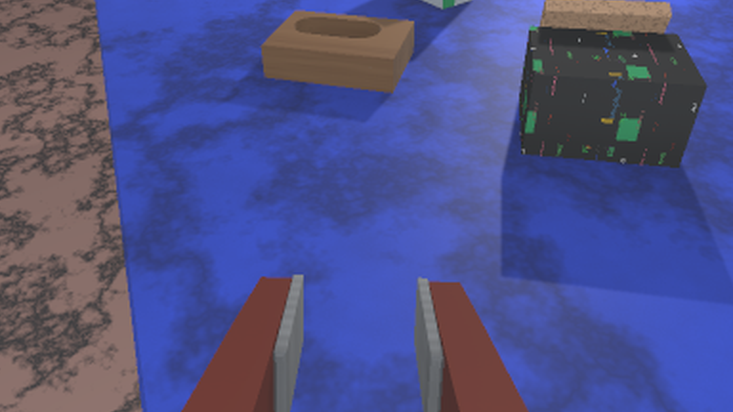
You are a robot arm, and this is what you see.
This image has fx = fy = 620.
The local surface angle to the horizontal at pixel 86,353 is 0 deg.
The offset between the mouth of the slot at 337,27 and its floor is 1.4cm.
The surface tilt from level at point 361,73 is 90 deg.
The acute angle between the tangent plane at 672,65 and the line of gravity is 90 deg.
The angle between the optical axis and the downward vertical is 51 deg.
